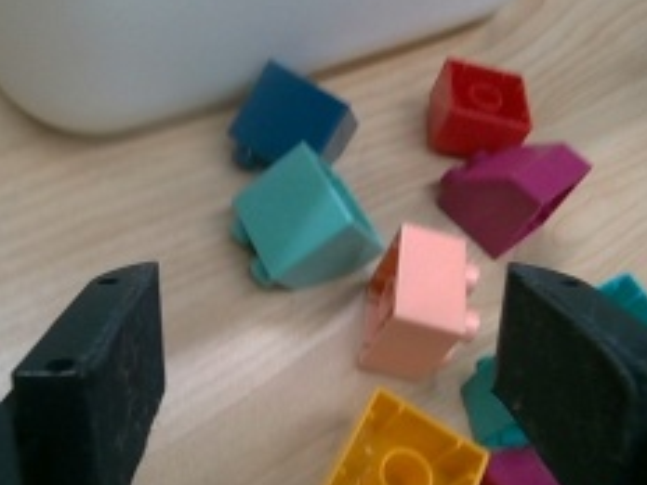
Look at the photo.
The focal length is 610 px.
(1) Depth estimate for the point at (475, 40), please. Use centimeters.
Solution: It's roughly 29.6 cm from the lens.
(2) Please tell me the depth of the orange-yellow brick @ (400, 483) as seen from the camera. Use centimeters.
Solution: 14.4 cm.
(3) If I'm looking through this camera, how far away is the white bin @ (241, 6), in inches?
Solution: Depth: 7.3 in.
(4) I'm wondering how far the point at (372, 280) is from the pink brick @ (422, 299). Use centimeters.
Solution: approx 3.3 cm
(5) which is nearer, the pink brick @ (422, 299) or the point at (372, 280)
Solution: The pink brick @ (422, 299) is closest.
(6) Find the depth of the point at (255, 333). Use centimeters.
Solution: It's about 17.6 cm away.
